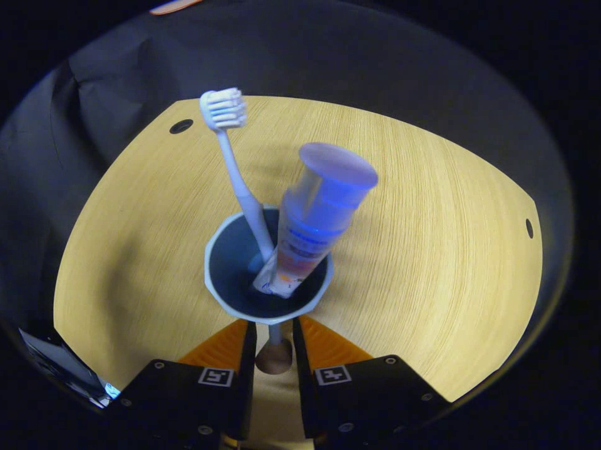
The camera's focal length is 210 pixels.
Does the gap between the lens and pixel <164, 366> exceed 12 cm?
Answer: no
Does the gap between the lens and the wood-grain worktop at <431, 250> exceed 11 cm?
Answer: yes
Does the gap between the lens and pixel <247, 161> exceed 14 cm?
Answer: yes
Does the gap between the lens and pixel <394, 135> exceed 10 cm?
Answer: yes
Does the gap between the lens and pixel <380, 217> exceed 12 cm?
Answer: yes
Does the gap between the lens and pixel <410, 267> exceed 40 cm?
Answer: no
